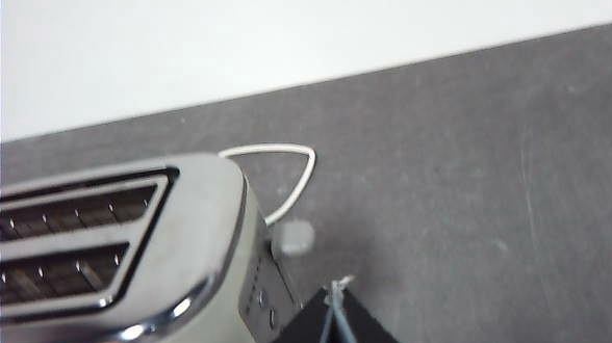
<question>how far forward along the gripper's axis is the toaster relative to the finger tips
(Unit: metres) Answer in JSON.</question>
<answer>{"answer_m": 0.096}</answer>
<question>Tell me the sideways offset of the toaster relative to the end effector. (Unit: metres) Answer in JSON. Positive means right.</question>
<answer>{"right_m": -0.102}</answer>
